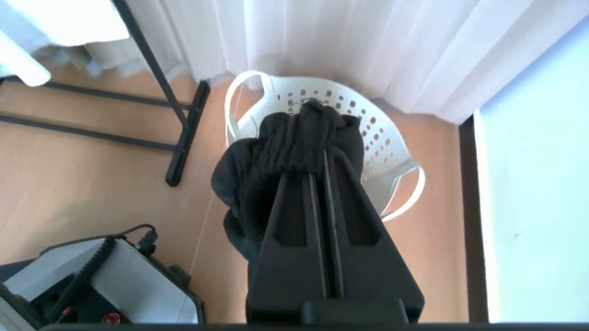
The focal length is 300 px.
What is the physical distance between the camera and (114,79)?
43.89 inches

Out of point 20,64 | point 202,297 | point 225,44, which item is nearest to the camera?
point 20,64

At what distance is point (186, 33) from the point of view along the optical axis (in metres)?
0.892

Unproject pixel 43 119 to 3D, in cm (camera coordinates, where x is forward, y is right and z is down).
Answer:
(102.6, -86.6, -15.6)

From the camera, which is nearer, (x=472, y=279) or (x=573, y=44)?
(x=573, y=44)

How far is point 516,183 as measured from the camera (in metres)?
0.804

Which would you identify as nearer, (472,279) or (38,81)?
(38,81)

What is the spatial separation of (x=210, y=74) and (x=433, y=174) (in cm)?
87.0

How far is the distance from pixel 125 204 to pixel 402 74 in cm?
97.0

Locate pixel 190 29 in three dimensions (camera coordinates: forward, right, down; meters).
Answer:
(0.883, -0.306, -0.399)

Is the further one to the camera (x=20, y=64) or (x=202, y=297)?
(x=202, y=297)

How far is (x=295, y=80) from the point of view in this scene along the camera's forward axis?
75.8 cm

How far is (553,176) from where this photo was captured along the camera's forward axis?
2.278 ft

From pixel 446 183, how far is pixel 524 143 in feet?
0.922

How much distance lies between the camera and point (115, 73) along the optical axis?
112.6 centimetres

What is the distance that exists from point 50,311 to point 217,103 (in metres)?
0.756

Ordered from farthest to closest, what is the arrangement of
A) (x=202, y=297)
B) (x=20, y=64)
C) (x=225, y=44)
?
(x=225, y=44) > (x=202, y=297) > (x=20, y=64)

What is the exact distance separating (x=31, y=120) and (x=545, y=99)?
156.1 centimetres

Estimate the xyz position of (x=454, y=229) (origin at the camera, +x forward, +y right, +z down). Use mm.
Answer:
(979, 523, 211)

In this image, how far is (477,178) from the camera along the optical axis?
96.6cm

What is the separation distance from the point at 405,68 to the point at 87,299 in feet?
3.345

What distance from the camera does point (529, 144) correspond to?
2.565 ft

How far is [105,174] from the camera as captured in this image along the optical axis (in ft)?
3.186
